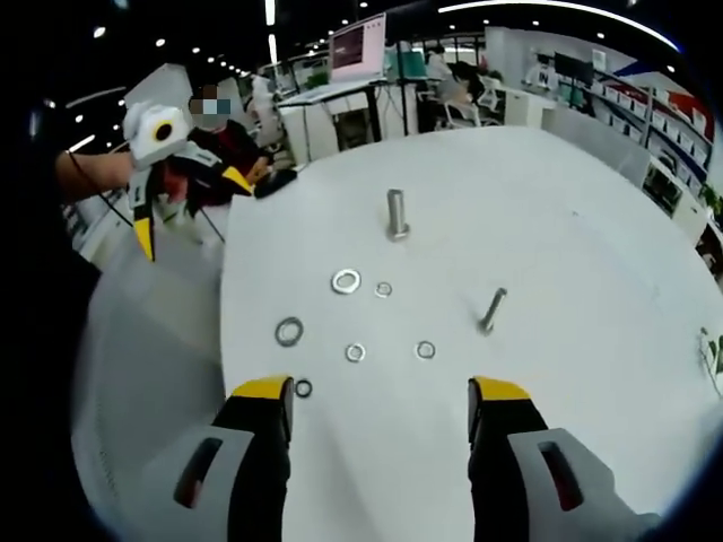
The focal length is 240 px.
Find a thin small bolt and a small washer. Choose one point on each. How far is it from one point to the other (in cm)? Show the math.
Thin small bolt: pixel (398, 230), depth ≈ 29.6 cm
Small washer: pixel (342, 273), depth ≈ 28.1 cm
Difference in the image plane ≈ 8.6 cm
Depth difference = 29.6 − 28.1 = 1.5 cm
Straight-line distance = √(difference in the image plane² + depth difference²) = √(8.6² + 1.5²) = 8.7 cm
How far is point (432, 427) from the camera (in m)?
0.161
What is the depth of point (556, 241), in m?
0.271
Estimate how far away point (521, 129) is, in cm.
66.2
